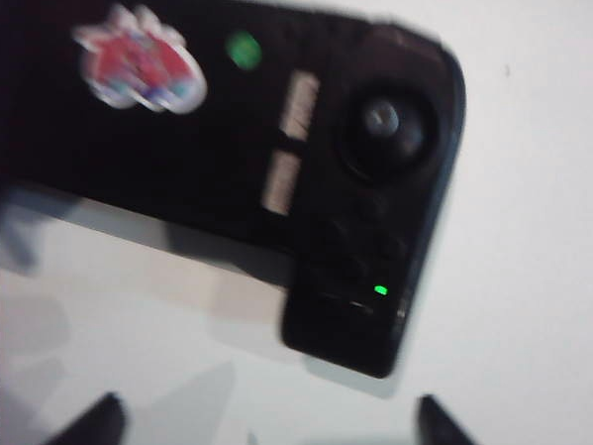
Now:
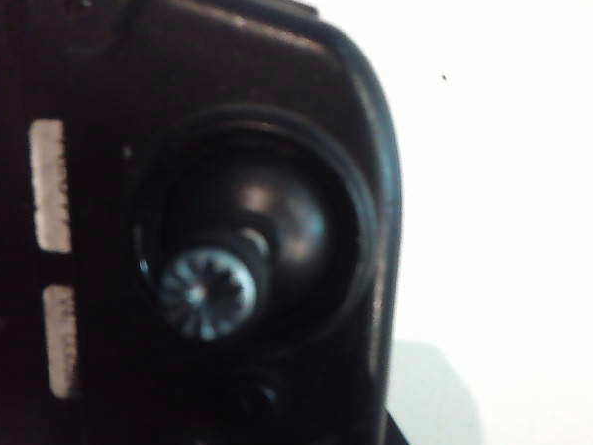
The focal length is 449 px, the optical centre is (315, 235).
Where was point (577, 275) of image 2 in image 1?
[580, 192]
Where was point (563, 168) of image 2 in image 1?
[572, 120]
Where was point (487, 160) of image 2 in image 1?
[523, 112]
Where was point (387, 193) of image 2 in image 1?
[455, 98]
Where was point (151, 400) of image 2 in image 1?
[323, 196]
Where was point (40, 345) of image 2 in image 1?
[267, 172]
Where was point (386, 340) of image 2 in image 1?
[446, 177]
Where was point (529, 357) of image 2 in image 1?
[544, 249]
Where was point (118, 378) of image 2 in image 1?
[307, 185]
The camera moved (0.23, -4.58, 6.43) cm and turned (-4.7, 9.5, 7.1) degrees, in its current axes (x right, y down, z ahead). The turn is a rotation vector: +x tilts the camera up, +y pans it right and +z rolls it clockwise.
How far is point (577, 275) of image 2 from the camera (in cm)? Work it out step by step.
In image 1: (580, 192)
Lens distortion: small
Without the rotation = (580, 192) rotated by (4.7, -9.5, -7.1) degrees = (482, 133)
Shift in y = 133 − 275 = -142 px
Pixels from centre = 133 − 235 = -102 px
Depth = (focal length × move down − pixels from centre × move ahead) / shift = (449 × (-4.58) − (-102) × 6.43) / (-142) = (-2056.42 − (-655.86)) / (-142) = -1400.56 / (-142) = 9.9 cm
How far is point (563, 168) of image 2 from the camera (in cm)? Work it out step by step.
In image 1: (572, 120)
Lens distortion: small
Without the rotation = (572, 120) rotated by (4.7, -9.5, -7.1) degrees = (469, 65)
Shift in y = 65 − 168 = -103 px
Pixels from centre = 65 − 235 = -170 px
Depth = (focal length × move down − pixels from centre × move ahead) / shift = (449 × (-4.58) − (-170) × 6.43) / (-103) = (-2056.42 − (-1093.1)) / (-103) = -963.32 / (-103) = 9.4 cm
